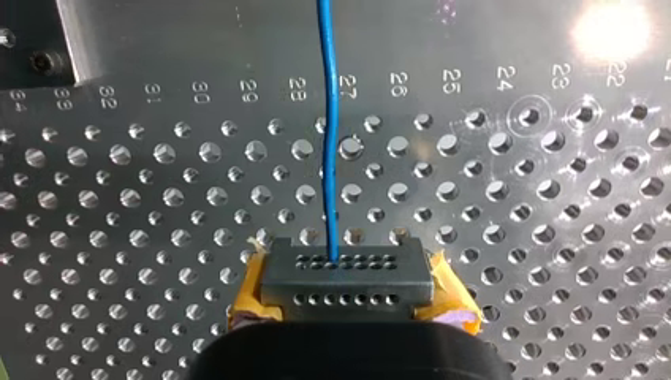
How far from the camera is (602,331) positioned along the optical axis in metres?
0.219

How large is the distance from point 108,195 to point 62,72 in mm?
55

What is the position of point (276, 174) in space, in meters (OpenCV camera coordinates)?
(-0.027, -0.012, 0.205)

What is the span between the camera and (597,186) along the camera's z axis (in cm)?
19.4

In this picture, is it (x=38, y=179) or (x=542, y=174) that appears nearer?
(x=542, y=174)

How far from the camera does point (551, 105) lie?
0.184 metres

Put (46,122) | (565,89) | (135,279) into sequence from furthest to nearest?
(135,279) > (46,122) > (565,89)

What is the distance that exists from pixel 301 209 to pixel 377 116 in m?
0.053

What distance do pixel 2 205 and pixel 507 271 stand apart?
9.18 inches

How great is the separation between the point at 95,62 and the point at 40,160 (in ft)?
0.177

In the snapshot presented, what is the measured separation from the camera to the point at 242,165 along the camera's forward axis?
0.670ft

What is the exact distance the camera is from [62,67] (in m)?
0.189

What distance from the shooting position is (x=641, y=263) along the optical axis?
204mm

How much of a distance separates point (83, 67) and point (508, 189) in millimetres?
180

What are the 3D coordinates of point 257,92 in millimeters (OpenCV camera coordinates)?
(-32, -45, 192)

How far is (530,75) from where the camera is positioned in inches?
7.09

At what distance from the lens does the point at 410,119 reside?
0.191m

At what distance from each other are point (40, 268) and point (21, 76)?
0.094 m

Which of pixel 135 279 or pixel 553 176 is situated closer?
pixel 553 176

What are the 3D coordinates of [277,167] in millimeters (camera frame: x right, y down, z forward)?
(-26, -16, 203)

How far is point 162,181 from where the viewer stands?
21.0 centimetres

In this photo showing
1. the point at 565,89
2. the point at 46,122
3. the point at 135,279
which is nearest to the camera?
the point at 565,89

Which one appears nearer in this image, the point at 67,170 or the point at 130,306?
the point at 67,170
